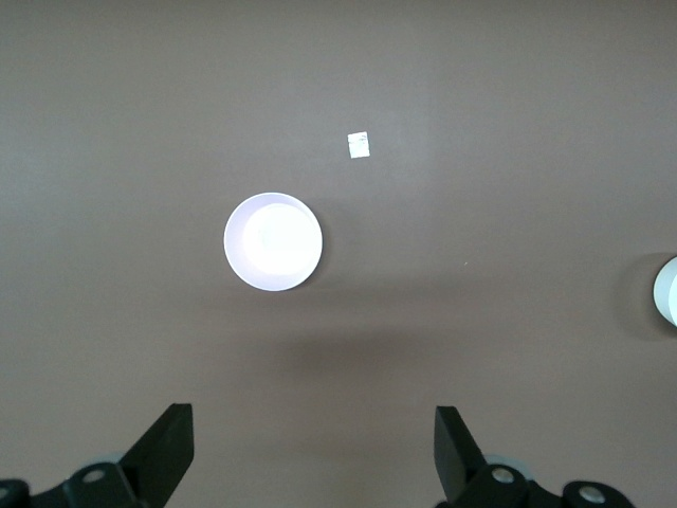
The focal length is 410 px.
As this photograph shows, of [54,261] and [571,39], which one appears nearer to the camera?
[571,39]

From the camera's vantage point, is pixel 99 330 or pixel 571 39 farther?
pixel 99 330

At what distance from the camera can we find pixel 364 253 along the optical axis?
1.747 feet

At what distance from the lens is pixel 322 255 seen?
535mm

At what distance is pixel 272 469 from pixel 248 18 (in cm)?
59.7

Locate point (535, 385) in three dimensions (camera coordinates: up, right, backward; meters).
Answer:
(-0.172, 0.262, -0.550)

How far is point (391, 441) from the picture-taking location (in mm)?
566

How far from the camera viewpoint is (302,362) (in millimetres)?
556

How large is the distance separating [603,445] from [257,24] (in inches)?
28.13

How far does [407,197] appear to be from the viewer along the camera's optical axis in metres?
0.52

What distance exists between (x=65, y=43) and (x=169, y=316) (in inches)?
14.40

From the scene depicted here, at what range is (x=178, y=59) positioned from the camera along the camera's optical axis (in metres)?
0.50

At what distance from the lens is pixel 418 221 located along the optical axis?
524 millimetres

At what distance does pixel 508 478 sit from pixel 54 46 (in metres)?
0.65

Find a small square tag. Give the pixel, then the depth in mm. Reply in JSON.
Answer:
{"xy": [359, 144], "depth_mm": 513}

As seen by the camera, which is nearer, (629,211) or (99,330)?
(629,211)

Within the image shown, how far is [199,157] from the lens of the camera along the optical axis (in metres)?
0.52

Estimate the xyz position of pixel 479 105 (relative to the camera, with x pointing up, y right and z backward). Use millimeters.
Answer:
(188, 169, -501)
